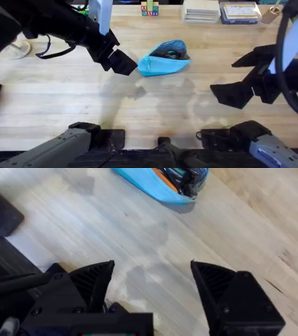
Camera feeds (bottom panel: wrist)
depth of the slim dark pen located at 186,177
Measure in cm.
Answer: It's 38.4 cm away.
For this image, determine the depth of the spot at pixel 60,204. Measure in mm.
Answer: Depth: 415 mm.
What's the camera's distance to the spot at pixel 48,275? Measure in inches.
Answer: Close to 14.7 in.
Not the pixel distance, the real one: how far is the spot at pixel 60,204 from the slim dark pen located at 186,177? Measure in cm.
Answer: ~30.7 cm
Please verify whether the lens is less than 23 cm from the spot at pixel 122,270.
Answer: No
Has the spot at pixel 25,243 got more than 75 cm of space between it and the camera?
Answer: No
